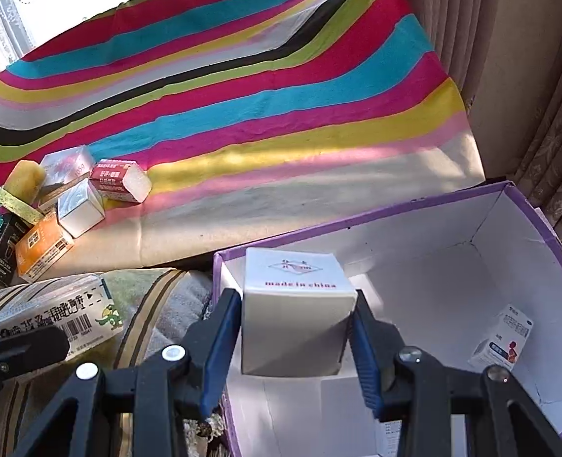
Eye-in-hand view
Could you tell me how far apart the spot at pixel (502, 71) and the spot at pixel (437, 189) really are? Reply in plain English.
Estimated: 588 mm.
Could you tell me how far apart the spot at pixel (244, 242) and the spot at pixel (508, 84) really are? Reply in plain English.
Estimated: 789 mm.
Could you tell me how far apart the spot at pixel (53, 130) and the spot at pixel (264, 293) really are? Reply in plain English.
Estimated: 585 mm.
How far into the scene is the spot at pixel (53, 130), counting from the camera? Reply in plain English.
About 436 mm.
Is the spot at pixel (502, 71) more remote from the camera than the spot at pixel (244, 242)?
Yes
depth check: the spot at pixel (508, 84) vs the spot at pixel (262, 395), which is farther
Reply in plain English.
Probably the spot at pixel (508, 84).
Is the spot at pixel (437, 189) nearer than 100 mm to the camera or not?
No
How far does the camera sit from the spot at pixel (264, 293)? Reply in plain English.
Somewhere near 97 mm.
